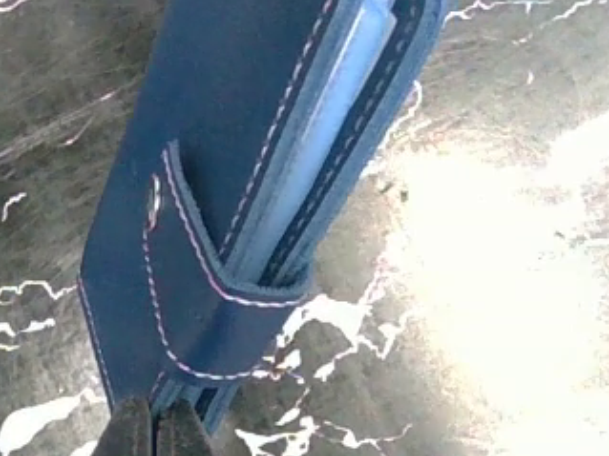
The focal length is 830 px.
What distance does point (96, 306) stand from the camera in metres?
0.156

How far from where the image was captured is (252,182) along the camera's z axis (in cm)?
11.7

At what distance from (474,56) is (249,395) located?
0.099 meters

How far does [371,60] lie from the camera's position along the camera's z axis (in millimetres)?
110

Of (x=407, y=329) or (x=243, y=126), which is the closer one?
(x=243, y=126)

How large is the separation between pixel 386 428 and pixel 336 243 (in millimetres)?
47

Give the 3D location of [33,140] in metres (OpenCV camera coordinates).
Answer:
(-0.071, -0.023, 0.212)

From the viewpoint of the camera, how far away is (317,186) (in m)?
0.118

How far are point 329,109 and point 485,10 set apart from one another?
0.115m

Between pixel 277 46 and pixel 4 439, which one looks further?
pixel 4 439

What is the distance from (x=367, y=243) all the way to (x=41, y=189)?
8.5cm

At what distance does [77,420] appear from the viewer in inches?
8.19

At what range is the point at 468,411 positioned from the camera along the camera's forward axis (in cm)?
20.7

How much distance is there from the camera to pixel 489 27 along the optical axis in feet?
0.696

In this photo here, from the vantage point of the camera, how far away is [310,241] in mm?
122

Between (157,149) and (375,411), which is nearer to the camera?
(157,149)

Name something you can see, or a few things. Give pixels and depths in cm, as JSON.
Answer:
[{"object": "card holder", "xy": [252, 170], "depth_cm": 11.7}]

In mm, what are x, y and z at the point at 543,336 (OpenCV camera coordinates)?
(56, 27, 208)
